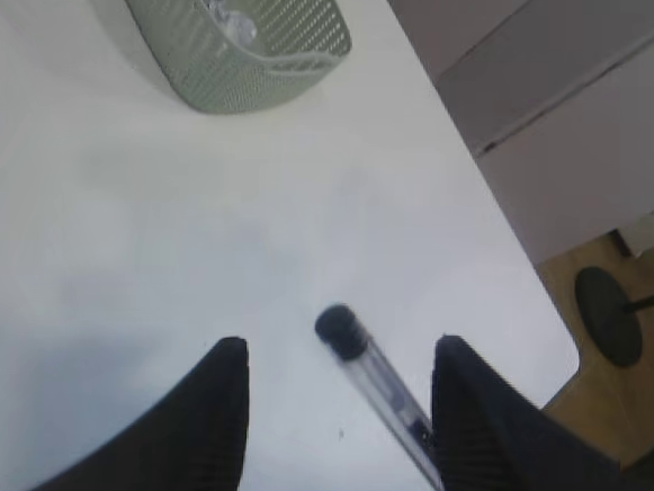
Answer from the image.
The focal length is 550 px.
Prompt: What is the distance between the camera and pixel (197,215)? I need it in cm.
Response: approximately 42.7 cm

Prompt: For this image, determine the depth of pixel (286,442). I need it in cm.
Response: approximately 39.5 cm

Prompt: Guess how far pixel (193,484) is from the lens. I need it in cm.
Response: approximately 7.9 cm

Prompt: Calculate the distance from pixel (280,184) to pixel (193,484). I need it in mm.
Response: approximately 423 mm

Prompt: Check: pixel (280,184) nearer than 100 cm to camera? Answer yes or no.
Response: yes

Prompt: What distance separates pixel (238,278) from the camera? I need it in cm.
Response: approximately 42.6 cm

